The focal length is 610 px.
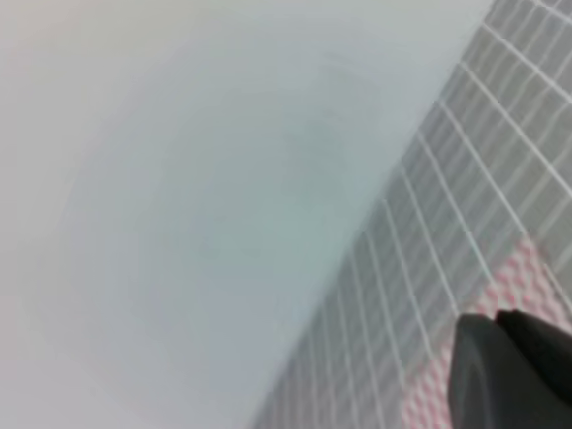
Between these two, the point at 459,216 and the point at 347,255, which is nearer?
the point at 459,216

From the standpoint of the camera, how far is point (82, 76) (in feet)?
2.307

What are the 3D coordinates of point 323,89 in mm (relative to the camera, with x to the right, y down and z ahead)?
(44, -149, 736)

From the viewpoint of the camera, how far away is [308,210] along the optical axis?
0.815 metres

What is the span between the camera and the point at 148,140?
74.8 centimetres

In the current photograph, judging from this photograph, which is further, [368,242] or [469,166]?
[368,242]

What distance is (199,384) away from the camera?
37.62 inches

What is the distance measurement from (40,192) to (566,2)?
0.618 meters

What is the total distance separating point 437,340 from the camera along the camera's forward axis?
1.794 feet

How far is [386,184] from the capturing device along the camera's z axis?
80.1 centimetres

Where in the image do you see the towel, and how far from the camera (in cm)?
(518, 276), 46.9 cm

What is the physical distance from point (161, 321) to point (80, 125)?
31.4cm

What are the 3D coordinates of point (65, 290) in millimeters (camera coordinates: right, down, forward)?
(-309, 106, 845)

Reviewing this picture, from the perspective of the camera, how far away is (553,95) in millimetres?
514

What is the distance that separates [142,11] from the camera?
0.676 metres

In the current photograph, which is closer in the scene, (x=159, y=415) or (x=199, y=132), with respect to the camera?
(x=199, y=132)

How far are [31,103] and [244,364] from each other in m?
0.488

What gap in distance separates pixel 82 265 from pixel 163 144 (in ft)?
0.705
